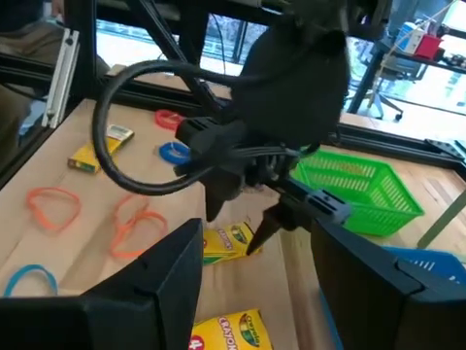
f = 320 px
quick check: the yellow crayon box @ <83, 160> left or right of the tool tip
left
Along the direction of approach, how far does the yellow crayon box @ <83, 160> lie ahead of the tips (cm)? No need to be exact. Leave out the unit.
27
What planar move lines the claw up with the yellow crayon packet @ <225, 241>, no forward motion (cm)? No need to be exact. Leave out the unit. Use signs: + is right and up.
(-2, -13)
Advance the TCP 31 centimetres along its approach direction: would it remain short of the yellow crayon packet @ <225, 241>?
no
